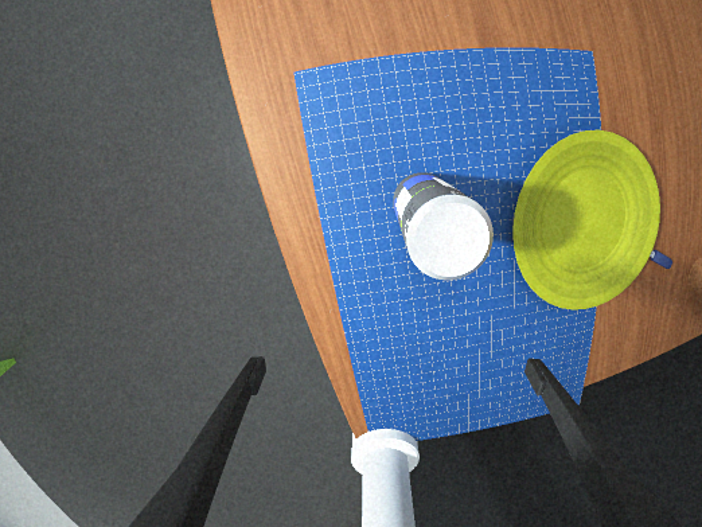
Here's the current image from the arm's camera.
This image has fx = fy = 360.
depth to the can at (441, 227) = 20 cm
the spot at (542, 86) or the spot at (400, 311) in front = the spot at (542, 86)
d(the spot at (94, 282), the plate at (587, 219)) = 186 cm
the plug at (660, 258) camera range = 32 cm
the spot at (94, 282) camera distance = 144 cm
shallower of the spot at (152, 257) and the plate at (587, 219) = the plate at (587, 219)
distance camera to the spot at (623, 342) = 37 cm
